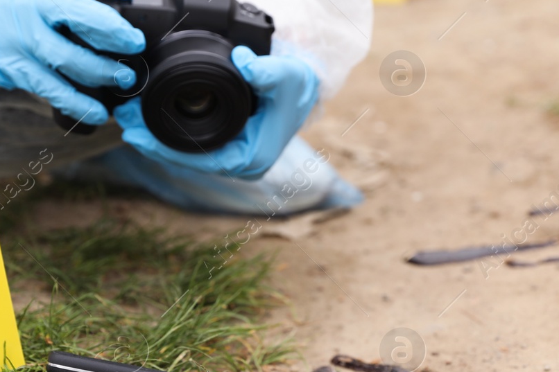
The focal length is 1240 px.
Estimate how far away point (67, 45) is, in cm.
73.3
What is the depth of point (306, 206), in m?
0.970
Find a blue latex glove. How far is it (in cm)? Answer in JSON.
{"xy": [30, 38], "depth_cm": 73.4}
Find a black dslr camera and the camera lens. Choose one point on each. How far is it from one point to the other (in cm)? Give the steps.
Black dslr camera: pixel (186, 57), depth ≈ 71.8 cm
Camera lens: pixel (195, 92), depth ≈ 73.6 cm
Gap across the image ≈ 1.9 cm
Depth gap = 73.6 - 71.8 = 1.8 cm
Total distance = √(gap across the image² + depth gap²) = √(1.9² + 1.8²) = 2.6 cm
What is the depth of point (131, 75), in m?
0.741
